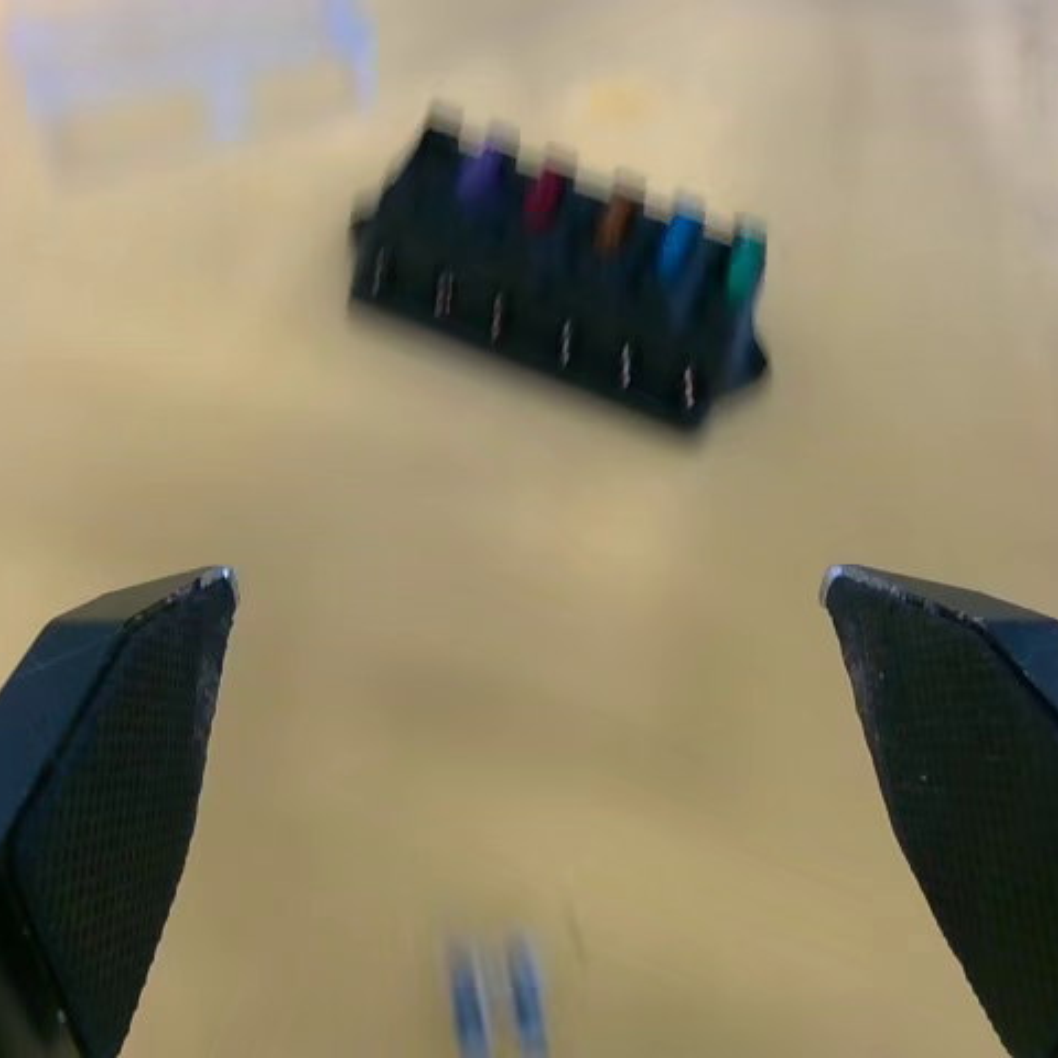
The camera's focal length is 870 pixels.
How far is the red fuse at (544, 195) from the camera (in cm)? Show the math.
Real size ≈ 1.5 cm
Endpoints: (530, 230), (554, 173)
Size in pixels = sqrt((554 - 530)^2 + (230 - 173)^2) = 62 px
Depth = focal length * real size / size in pixels = 870 * 1.5 / 62 = 21.0 cm
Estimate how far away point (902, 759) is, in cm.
8.6
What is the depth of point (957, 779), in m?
0.076
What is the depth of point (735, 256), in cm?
20.8
